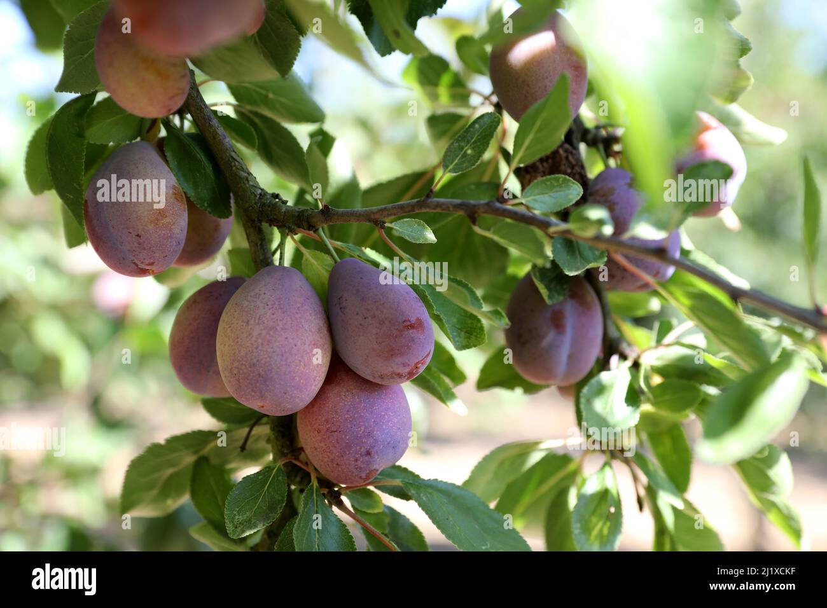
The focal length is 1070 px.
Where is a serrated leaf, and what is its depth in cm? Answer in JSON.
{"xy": [256, 501], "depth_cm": 38.8}
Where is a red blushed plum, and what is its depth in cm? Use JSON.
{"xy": [273, 343], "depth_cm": 35.8}
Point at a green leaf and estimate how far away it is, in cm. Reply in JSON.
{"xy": [175, 467], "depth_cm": 46.7}
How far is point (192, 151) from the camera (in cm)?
39.8
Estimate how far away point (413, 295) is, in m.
0.38
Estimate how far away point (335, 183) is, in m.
0.45
